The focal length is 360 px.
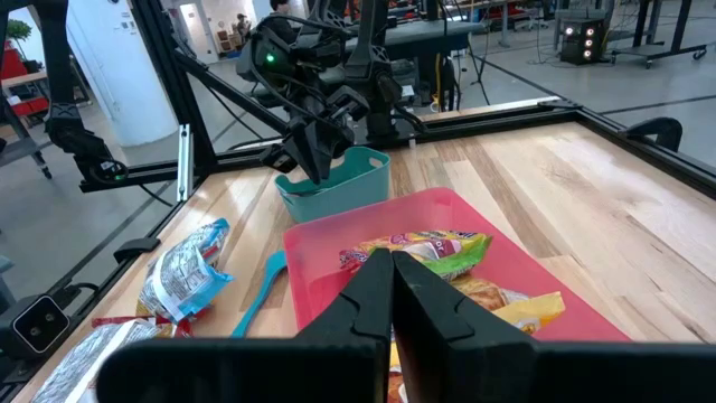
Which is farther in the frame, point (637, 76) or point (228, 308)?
point (637, 76)

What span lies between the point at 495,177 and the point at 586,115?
0.270 m

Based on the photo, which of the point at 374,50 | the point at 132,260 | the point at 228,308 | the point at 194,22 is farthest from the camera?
the point at 194,22

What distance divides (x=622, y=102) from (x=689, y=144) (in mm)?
857

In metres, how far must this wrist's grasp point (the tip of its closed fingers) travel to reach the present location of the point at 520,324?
0.140

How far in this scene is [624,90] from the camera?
3.261m

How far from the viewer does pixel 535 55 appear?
4.634 m

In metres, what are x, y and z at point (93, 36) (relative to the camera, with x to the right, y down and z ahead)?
(-2.402, -1.514, 3.273)

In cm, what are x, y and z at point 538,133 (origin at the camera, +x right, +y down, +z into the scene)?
(32.8, -12.7, 66.1)

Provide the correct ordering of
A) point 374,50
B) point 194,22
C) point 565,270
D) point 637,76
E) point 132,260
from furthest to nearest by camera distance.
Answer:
point 194,22, point 637,76, point 374,50, point 132,260, point 565,270

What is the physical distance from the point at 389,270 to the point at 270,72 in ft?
1.617

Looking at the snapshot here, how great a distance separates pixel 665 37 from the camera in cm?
393.3

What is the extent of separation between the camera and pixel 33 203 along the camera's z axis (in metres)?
3.313

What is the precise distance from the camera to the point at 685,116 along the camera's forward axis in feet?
8.768

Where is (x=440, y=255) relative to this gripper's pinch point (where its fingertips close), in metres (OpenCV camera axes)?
(0.054, 0.023, 0.179)

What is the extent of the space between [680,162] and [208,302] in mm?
593

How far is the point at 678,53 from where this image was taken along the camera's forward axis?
3649 mm

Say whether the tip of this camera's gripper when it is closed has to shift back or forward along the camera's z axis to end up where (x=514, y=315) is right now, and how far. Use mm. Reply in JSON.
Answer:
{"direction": "forward", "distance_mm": 105}

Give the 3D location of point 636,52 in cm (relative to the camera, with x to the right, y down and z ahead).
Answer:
(293.1, -160.0, 381.7)

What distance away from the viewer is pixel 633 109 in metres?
2.878

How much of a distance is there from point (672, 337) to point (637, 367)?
0.334 metres

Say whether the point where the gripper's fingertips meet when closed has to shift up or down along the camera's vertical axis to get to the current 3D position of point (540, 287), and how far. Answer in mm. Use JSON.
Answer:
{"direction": "down", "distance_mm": 43}

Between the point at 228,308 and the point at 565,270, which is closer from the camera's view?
the point at 565,270

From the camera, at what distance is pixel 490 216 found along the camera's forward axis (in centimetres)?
45.6

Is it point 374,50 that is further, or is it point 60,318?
point 374,50

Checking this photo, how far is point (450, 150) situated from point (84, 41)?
3.973m

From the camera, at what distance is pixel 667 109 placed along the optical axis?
2830 mm
